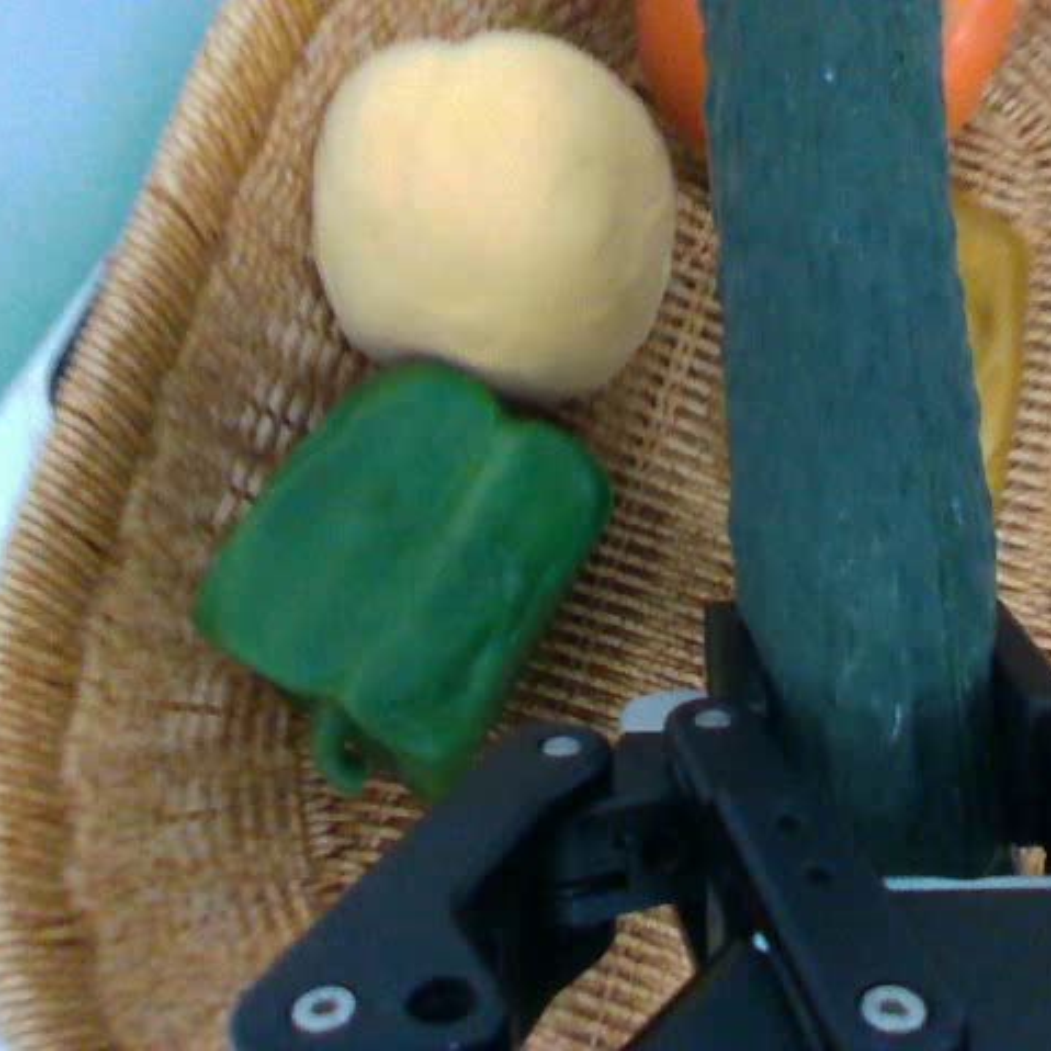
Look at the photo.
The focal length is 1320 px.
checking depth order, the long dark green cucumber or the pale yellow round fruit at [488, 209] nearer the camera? the long dark green cucumber
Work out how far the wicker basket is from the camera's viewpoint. roughly 28.1 centimetres
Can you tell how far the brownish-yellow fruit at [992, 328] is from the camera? roughly 27.5 centimetres
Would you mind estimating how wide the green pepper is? roughly 6.2 centimetres
